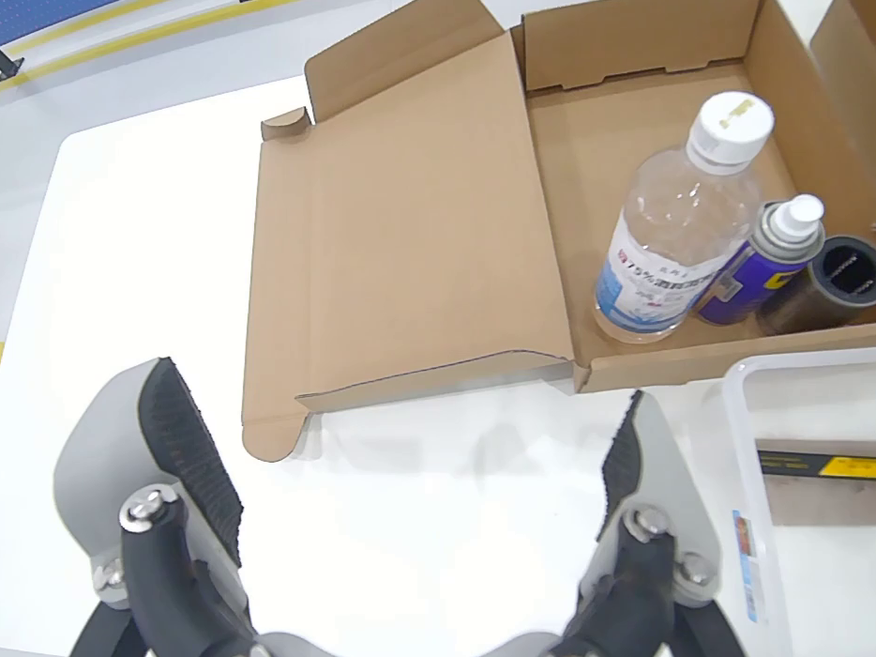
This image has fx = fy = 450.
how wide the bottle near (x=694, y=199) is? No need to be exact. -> 0.06 metres
